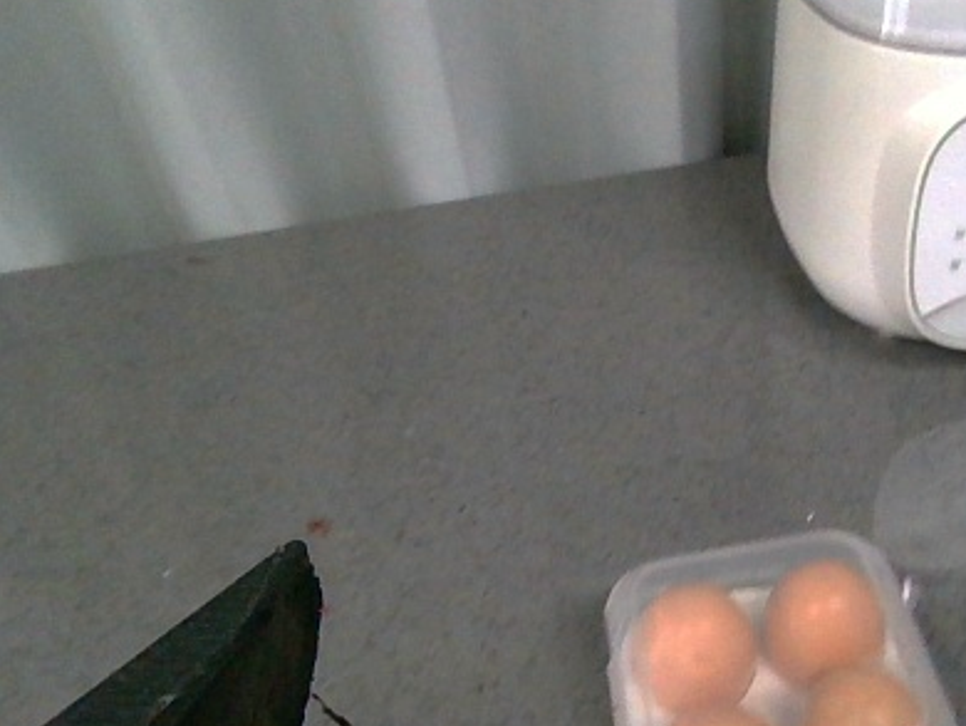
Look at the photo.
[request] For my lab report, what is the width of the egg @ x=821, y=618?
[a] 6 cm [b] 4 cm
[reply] [b]
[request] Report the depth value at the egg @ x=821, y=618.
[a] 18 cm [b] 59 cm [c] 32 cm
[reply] [c]
